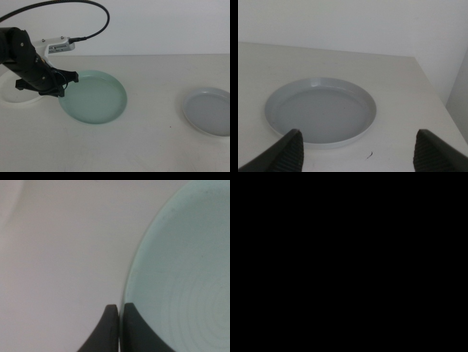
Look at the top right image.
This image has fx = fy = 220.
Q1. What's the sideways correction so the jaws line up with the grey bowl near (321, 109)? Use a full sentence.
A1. With respect to the gripper tips, the lateral displacement of the grey bowl near (321, 109) is 5.9 centimeters to the left.

